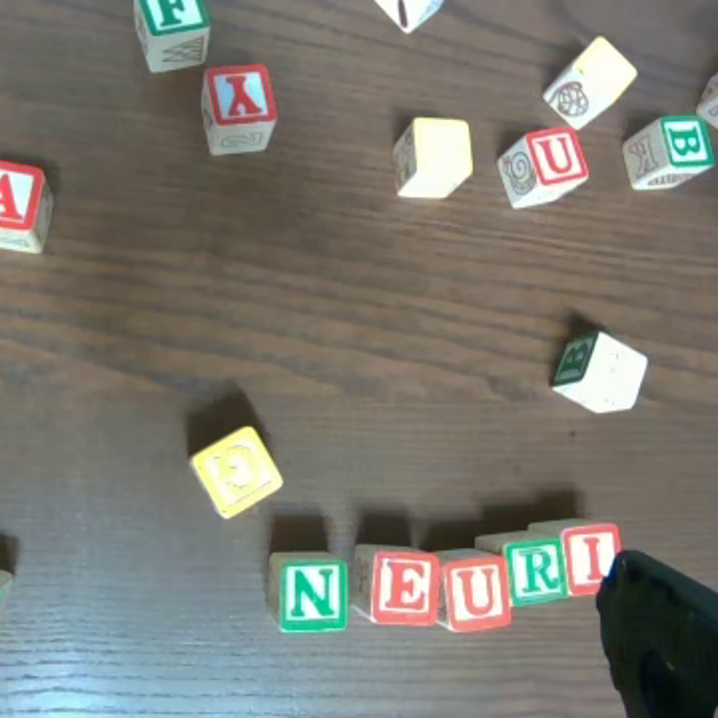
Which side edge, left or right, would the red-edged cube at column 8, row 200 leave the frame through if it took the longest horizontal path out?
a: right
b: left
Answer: a
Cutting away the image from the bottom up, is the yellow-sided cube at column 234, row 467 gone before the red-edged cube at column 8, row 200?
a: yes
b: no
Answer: a
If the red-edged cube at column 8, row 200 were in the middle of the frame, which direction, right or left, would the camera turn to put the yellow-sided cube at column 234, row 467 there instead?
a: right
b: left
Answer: a
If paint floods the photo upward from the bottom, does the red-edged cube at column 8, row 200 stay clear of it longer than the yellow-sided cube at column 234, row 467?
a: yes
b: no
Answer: a
